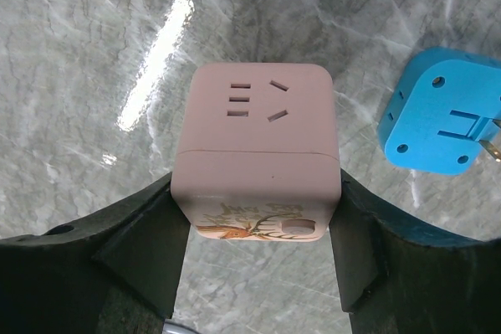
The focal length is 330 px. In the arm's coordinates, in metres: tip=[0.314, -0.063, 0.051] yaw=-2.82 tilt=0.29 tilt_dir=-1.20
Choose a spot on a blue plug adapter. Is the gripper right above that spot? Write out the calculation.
Blue plug adapter: pixel (453, 112)
Where the gripper would land: (259, 172)
Offset right in the image ≈ 0.096 m
Offset up in the image ≈ 0.016 m
Image right, in the arm's axes = (cos(yaw), sin(yaw)) = (cos(-2.82), sin(-2.82)) = (-0.949, -0.316)
Image up, in the arm's axes = (-sin(yaw), cos(yaw)) = (0.316, -0.949)
Move = offset right · image right + offset up · image up = 0.096 · (-0.949, -0.316) + 0.016 · (0.316, -0.949) = (-0.086, -0.046) m
New position = tip + move = (0.314, -0.063) + (-0.086, -0.046) = (0.228, -0.109) m
Length of the move = √((-0.086)² + (-0.046)²) = 0.098 m
Lined up (within 0.02 m)? 0.098 ≥ 0.02, so no
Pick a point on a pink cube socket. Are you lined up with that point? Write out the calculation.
Pink cube socket: pixel (257, 125)
Where the gripper would land: (259, 172)
Offset right in the image ≈ 0.001 m
Offset up in the image ≈ 0.034 m
Image right, in the arm's axes = (cos(yaw), sin(yaw)) = (cos(-2.82), sin(-2.82)) = (-0.949, -0.316)
Image up, in the arm's axes = (-sin(yaw), cos(yaw)) = (0.316, -0.949)
Move = offset right · image right + offset up · image up = 0.001 · (-0.949, -0.316) + 0.034 · (0.316, -0.949) = (0.010, -0.033) m
New position = tip + move = (0.314, -0.063) + (0.010, -0.033) = (0.324, -0.096) m
Length of the move = √(0.010² + (-0.033)²) = 0.034 m
Lined up (within 0.02 m)? 0.034 ≥ 0.02, so no
